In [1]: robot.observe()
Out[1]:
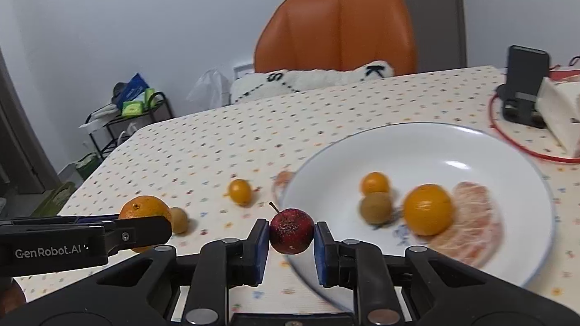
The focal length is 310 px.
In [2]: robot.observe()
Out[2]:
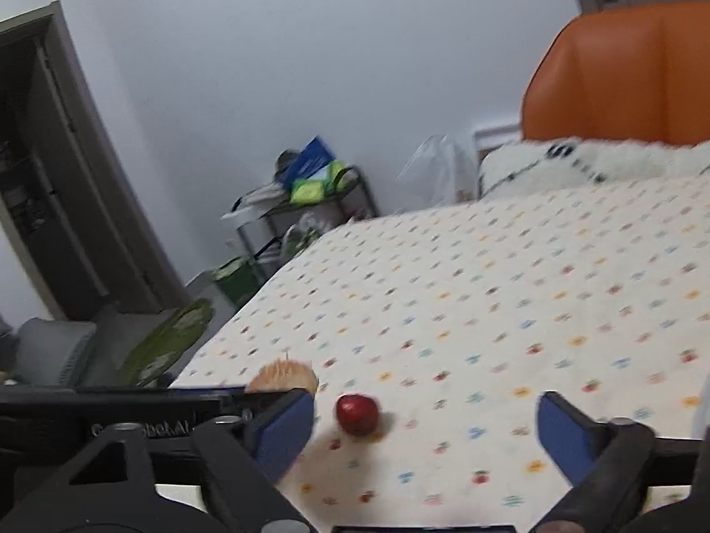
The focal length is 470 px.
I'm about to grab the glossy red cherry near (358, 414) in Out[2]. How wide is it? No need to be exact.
Probably around 1 in.
